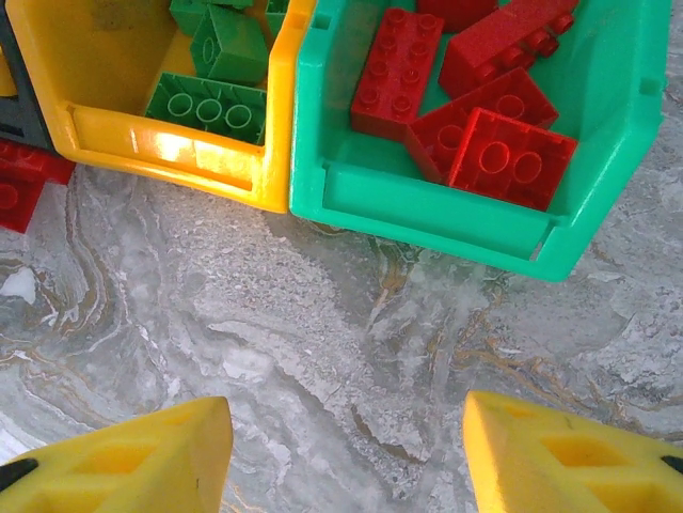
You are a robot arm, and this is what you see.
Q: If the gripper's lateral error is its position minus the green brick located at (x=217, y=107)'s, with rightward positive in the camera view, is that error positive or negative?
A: positive
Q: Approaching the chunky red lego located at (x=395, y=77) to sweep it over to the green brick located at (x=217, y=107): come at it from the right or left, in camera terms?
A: right
